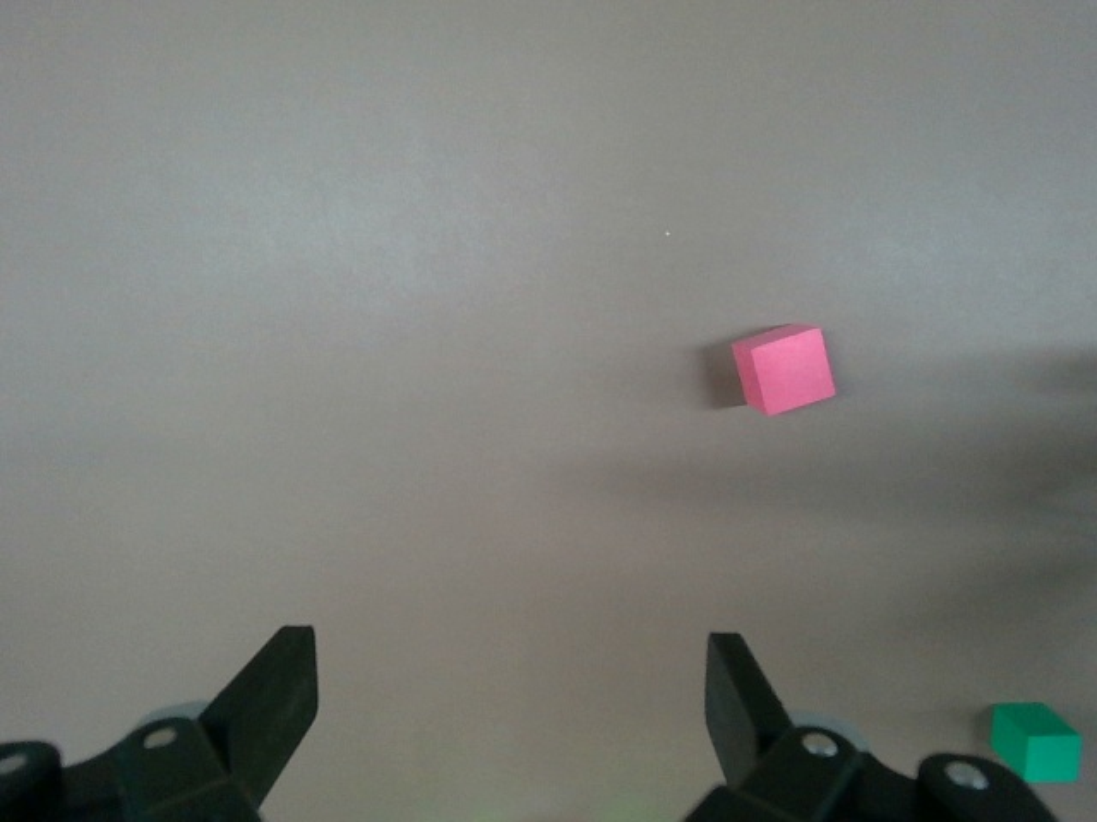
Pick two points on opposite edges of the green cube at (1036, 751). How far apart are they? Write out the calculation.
Physical size ≈ 7.2 cm
Endpoints: (1036, 702), (1036, 781)
Size in the image = 781 - 702 = 79 px
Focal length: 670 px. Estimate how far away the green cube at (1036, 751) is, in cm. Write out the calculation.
Distance from the camera = focal length · physical size / size in the image = 670 · 7.2 / 79 = 61.1 cm
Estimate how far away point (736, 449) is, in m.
0.619
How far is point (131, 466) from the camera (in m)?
0.625
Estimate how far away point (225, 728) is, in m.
0.114
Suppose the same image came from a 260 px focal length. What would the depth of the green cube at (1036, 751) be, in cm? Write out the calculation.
Distance from the camera = focal length · physical size / size in the image = 260 · 7.2 / 79 = 23.7 cm
